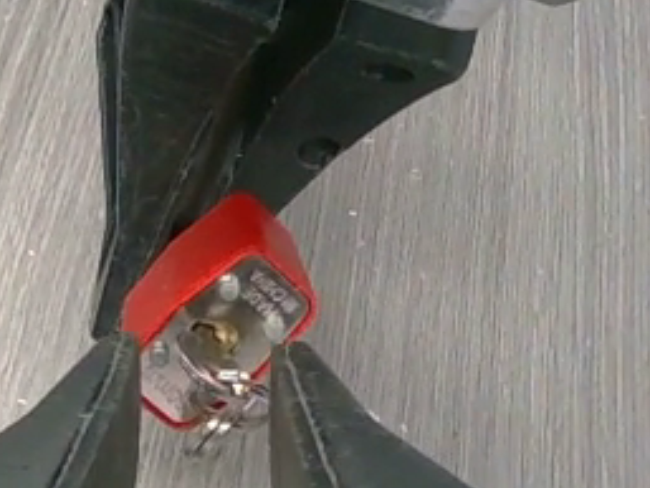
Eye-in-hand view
### How far does the camera sit from the spot at (317, 380)?
[a] 0.211 m
[b] 0.125 m
[b] 0.125 m

### From this vantage point, how far off is the spot at (193, 165)?
[a] 0.394 m
[b] 0.189 m
[c] 0.821 m
[b] 0.189 m

### What depth would a depth sensor at the camera report for the spot at (476, 479)?
[a] 0.198 m
[b] 0.362 m
[b] 0.362 m

### Compared with the spot at (190, 97), is the spot at (1, 347) farther from the camera?
[a] No
[b] Yes
[b] Yes

### What's the range from the camera to the spot at (61, 155)?
[a] 0.681 m
[b] 0.373 m
[b] 0.373 m

### i need the depth for the spot at (26, 400)
[a] 0.524 m
[b] 0.332 m
[c] 0.827 m
[d] 1.305 m
[b] 0.332 m

